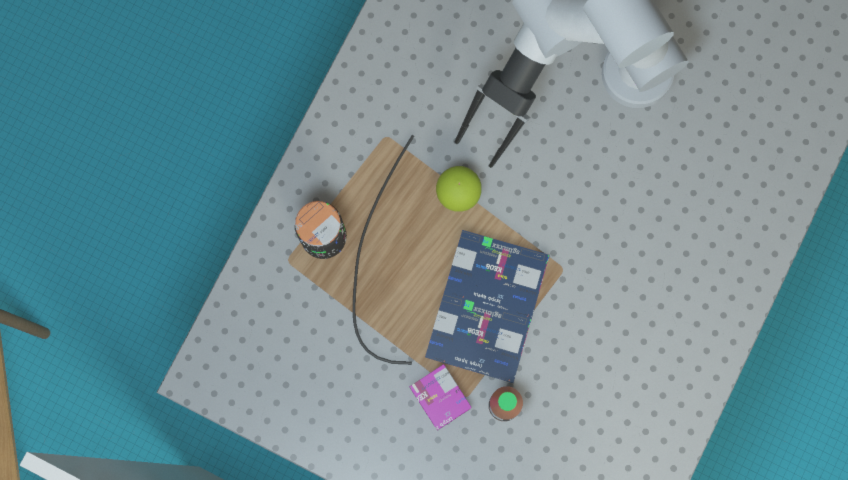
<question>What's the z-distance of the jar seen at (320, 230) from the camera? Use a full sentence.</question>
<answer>The camera is separated from the jar seen at (320, 230) by 2.41 metres.</answer>
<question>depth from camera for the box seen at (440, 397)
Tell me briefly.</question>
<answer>The box seen at (440, 397) sits 2.47 metres from the camera.</answer>
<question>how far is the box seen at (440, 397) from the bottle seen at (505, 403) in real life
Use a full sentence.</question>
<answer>Taking depth into account, the bottle seen at (505, 403) and the box seen at (440, 397) are 0.14 metres apart.</answer>
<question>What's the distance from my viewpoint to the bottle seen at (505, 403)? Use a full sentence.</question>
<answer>The distance from the camera to the bottle seen at (505, 403) is 2.38 metres.</answer>
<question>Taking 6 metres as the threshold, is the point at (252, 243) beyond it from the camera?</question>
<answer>nope</answer>
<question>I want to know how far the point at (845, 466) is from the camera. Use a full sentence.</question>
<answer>The point at (845, 466) has a depth from the camera of 3.36 metres.</answer>
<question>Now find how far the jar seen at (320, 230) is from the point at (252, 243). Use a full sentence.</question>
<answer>The real-world distance between the point at (252, 243) and the jar seen at (320, 230) is approximately 0.19 metres.</answer>
